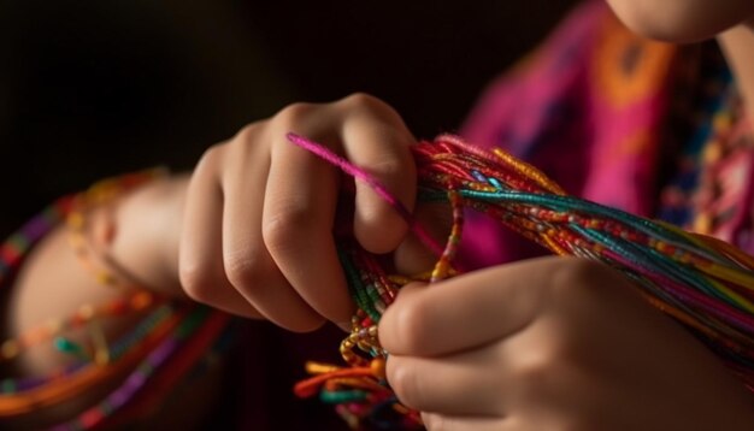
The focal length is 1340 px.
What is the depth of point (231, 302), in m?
0.56
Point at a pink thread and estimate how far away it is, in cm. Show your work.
Pixel: (371, 183)
Edge pixels: (288, 133), (443, 247)
Apparent size = √((443 - 288)² + (247 - 133)²) = 192 px
True size ≈ 7.2 cm
Depth = focal length · true size / apparent size = 1340 · 7.2 / 192 = 50.2 cm
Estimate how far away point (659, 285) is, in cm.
46.6
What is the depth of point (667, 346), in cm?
44.9
